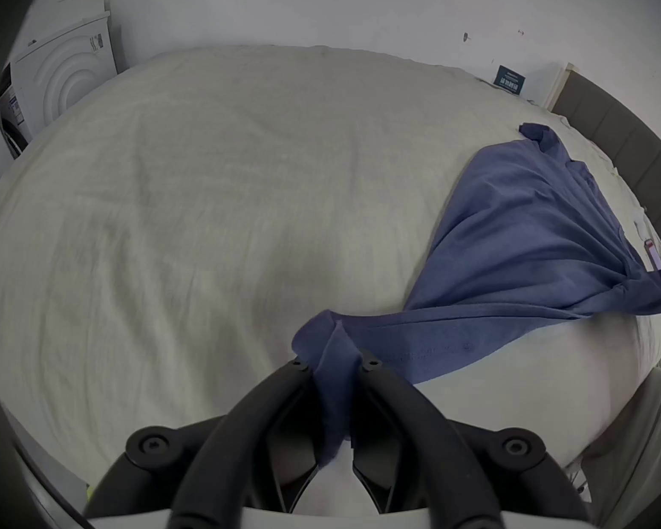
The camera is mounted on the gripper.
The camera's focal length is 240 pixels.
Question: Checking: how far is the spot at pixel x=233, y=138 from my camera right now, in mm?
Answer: 237 mm

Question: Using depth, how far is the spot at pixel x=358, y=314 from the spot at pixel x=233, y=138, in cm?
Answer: 23.3 cm

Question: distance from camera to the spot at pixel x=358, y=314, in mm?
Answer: 153 mm

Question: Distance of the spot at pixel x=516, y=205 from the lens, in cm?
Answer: 20.5 cm

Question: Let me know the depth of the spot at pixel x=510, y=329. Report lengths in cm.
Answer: 13.8 cm

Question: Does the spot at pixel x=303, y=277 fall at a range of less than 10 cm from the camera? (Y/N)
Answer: N

